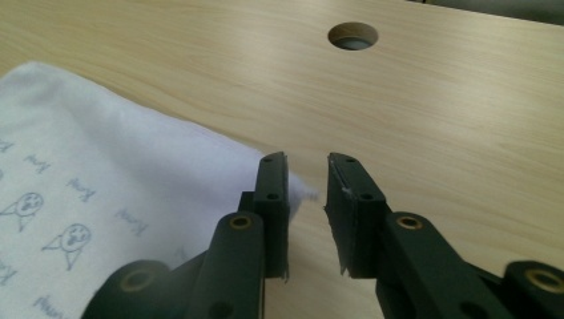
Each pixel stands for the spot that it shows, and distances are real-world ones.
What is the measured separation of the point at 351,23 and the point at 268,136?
170 millimetres

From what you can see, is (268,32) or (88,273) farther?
(268,32)

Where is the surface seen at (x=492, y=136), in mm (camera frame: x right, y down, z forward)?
(151, -16, 205)

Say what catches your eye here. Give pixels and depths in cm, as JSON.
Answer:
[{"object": "cloth", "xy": [100, 165], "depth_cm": 21.6}]

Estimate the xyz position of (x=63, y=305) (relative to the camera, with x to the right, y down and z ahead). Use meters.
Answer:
(-0.122, 0.082, 0.160)

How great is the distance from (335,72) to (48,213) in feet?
0.81

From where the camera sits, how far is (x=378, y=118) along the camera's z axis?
0.735 ft

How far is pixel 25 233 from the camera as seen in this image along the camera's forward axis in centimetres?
19.0

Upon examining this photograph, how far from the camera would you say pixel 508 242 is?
0.16 meters

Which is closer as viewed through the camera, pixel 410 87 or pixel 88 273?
pixel 88 273

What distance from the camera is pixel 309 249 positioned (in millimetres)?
172

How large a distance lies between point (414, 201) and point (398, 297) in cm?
13.0

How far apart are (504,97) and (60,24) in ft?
1.59

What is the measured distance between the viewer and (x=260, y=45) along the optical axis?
0.962ft

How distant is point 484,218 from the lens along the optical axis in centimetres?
17.3

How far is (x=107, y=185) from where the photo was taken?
0.674 feet

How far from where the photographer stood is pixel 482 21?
11.14 inches

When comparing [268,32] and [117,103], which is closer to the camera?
[117,103]
